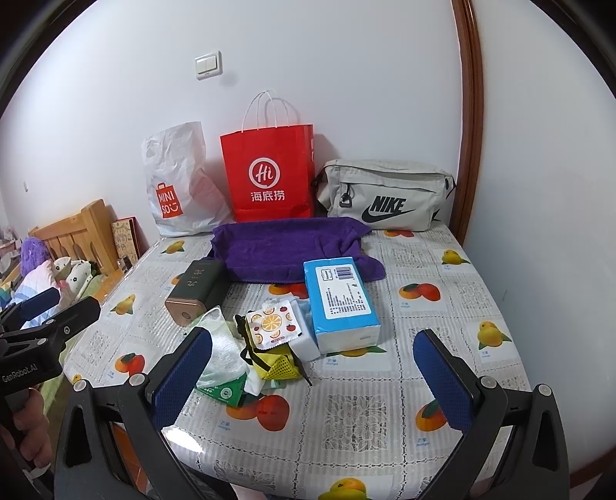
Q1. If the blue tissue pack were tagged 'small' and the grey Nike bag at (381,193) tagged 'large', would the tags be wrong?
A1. No

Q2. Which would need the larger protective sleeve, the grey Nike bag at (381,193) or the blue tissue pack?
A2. The grey Nike bag

